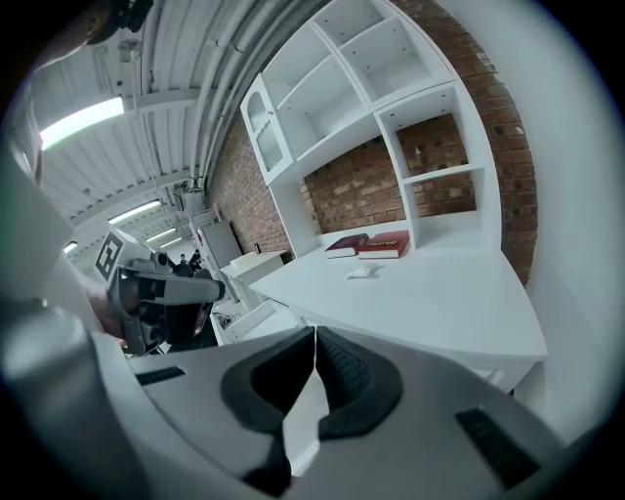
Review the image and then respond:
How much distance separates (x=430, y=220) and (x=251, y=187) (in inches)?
69.60

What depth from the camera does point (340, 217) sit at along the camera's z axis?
98.3 cm

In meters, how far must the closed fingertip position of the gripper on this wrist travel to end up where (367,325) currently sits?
0.217

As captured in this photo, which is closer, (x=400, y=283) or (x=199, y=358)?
(x=199, y=358)

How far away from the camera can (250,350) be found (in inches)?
2.50

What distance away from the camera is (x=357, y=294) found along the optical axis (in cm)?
38.2

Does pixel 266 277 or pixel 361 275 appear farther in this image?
pixel 266 277

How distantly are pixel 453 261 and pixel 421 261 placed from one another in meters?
0.099

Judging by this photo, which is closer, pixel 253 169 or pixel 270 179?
pixel 270 179

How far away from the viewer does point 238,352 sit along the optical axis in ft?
0.195

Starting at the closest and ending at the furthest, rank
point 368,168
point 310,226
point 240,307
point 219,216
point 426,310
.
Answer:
point 426,310, point 368,168, point 310,226, point 240,307, point 219,216

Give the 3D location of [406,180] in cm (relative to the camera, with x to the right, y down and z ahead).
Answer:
(28.3, -23.2, 39.2)

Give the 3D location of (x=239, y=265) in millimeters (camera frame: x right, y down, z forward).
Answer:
(-943, 139, 1685)

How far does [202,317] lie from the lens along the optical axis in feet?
0.559

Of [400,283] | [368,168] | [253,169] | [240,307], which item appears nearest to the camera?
[400,283]

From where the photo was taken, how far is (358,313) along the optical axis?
1.020 feet

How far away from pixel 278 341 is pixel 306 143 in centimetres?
89.3

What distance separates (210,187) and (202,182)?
0.306 m

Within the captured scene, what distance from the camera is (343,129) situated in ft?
1.446

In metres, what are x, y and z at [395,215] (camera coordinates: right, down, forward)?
(0.427, -0.210, 0.733)

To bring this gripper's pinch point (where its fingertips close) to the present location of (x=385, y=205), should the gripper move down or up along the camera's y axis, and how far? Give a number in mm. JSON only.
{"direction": "up", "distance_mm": 319}

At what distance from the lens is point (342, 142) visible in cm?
55.3

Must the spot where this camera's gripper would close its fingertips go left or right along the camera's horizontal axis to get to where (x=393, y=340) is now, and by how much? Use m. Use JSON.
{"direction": "right", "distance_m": 0.142}

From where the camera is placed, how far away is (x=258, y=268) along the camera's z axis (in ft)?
4.416

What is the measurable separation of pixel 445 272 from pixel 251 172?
1.853 meters

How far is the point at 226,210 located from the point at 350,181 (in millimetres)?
2611

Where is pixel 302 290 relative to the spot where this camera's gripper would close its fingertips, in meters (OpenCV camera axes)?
(-0.044, 0.079, 0.411)
